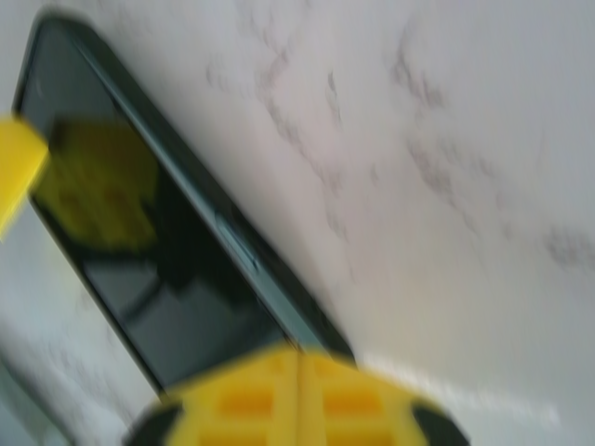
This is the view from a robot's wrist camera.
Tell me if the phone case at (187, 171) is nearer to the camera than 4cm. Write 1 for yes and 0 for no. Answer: 0
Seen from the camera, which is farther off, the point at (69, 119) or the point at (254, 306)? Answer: The point at (69, 119)
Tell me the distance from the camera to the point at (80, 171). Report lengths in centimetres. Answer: 12.1cm
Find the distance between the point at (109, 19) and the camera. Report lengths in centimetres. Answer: 10.9cm
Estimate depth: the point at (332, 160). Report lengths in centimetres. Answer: 8.8cm
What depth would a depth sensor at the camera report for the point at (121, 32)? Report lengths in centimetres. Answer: 10.8cm
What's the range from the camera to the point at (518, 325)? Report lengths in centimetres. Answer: 7.8cm
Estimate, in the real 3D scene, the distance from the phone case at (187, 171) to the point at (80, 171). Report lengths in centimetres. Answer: 4.8cm
